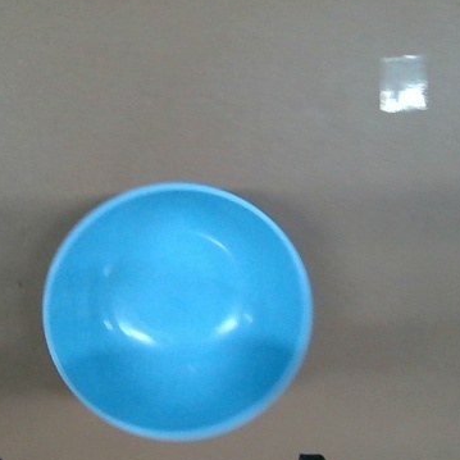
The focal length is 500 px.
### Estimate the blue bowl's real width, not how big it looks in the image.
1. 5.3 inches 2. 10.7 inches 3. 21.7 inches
1.

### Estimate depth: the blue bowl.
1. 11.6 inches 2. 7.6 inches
1.

